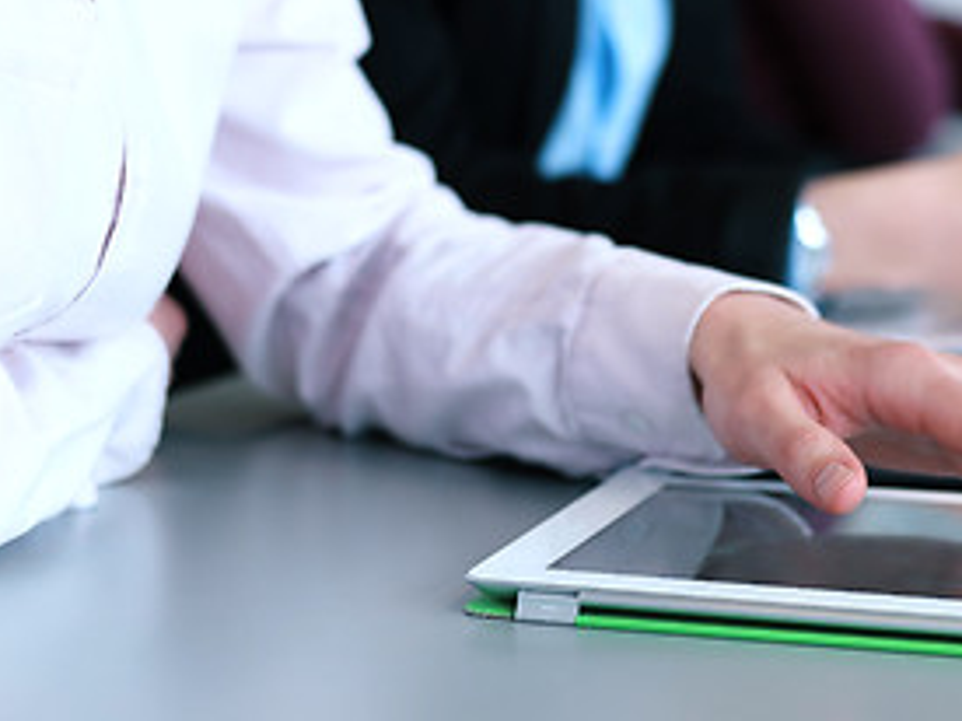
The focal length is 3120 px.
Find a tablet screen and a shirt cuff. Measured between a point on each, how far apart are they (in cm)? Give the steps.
Tablet screen: pixel (911, 551), depth: about 94.1 cm
Shirt cuff: pixel (648, 358), depth: about 108.2 cm
Offset in the image plane: about 9.4 cm
Depth offset = 108.2 - 94.1 = 14.1 cm
Distance = sqrt(offset in the image plane^2 + depth offset^2) = sqrt(9.4^2 + 14.1^2) = 16.9 cm
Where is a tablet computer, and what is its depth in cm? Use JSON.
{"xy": [911, 568], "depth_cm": 91.8}
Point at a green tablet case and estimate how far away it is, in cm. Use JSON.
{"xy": [900, 638], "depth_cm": 86.9}
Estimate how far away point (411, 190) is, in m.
1.201
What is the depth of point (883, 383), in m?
0.987
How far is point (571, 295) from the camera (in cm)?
111.5
